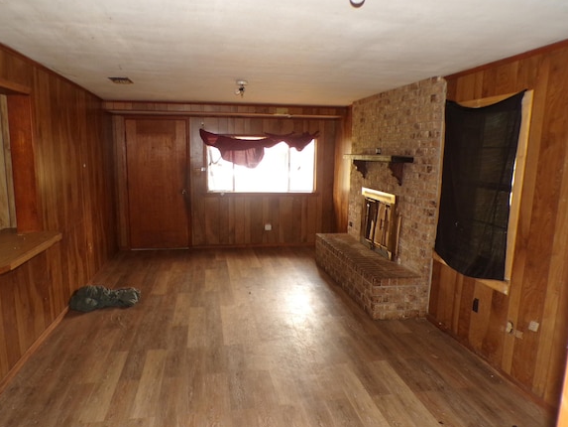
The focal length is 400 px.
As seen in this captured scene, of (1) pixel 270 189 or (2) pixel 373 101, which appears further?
(1) pixel 270 189

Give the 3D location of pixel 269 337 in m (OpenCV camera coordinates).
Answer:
(-0.13, 1.05, 3.44)

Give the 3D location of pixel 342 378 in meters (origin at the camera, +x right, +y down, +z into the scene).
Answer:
(0.41, 1.16, 2.85)

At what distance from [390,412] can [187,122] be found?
4.96m

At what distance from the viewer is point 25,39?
2568 mm

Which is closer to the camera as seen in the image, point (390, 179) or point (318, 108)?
point (390, 179)

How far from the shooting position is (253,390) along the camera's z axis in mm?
2682

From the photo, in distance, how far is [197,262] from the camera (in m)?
5.66

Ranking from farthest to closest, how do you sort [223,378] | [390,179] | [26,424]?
[390,179] > [223,378] > [26,424]

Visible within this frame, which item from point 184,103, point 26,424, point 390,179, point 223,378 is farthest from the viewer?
point 184,103

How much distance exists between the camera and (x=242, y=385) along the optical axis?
2731 mm

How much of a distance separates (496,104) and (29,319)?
3.81m

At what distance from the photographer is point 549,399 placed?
8.28 feet

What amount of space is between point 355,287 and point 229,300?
1339 mm

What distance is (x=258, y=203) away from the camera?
21.4 feet

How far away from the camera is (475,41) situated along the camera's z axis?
2.52m

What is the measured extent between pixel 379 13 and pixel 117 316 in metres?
3.37

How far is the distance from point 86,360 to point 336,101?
4.29m

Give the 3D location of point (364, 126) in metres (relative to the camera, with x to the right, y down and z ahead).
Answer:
(1.04, -1.12, 5.28)

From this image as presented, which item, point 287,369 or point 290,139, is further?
point 290,139

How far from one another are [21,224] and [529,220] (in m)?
3.75

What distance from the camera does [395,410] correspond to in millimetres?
2508

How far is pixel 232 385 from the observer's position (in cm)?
273
